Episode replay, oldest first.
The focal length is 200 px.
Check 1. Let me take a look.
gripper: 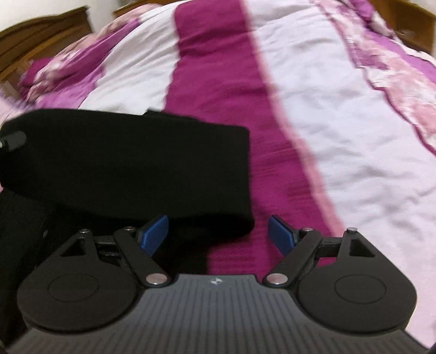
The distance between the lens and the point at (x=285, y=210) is one hundred eighty millimetres.
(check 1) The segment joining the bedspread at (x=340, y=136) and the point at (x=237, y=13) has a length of four hundred fifteen millimetres.
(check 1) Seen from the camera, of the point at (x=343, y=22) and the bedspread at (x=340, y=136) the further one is the point at (x=343, y=22).
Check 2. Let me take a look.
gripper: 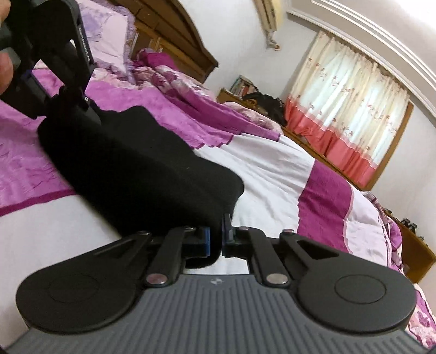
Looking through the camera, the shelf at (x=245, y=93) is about two thousand six hundred twenty-two millimetres away.
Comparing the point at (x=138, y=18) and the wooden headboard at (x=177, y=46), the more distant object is the wooden headboard at (x=177, y=46).
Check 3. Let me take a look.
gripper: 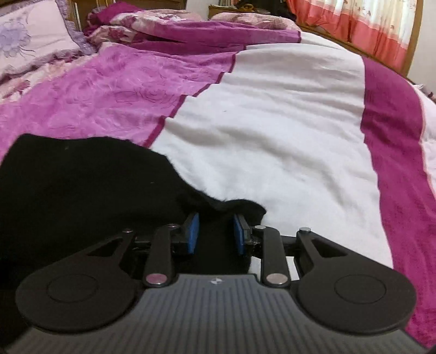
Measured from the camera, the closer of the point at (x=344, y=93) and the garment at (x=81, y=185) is the garment at (x=81, y=185).
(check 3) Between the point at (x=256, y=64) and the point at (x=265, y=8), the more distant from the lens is the point at (x=265, y=8).
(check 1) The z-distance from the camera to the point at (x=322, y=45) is three hundred twenty-nine millimetres.
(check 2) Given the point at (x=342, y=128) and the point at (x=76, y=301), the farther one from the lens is the point at (x=342, y=128).
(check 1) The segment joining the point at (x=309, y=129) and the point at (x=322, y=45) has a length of two hundred fifty-six millimetres.
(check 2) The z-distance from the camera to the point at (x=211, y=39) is one thousand seven hundred sixteen millimetres.
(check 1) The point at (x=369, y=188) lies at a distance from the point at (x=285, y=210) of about ninety-seven millimetres.
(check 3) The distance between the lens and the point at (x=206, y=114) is two hundred fifty-six millimetres.
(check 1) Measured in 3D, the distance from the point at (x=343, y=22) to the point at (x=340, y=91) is three hundred fifteen millimetres.
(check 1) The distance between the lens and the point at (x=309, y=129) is two hundred thirty-six millimetres.
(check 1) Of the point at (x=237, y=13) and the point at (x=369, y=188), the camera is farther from the point at (x=237, y=13).
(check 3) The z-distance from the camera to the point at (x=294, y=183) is two hundred three millimetres.
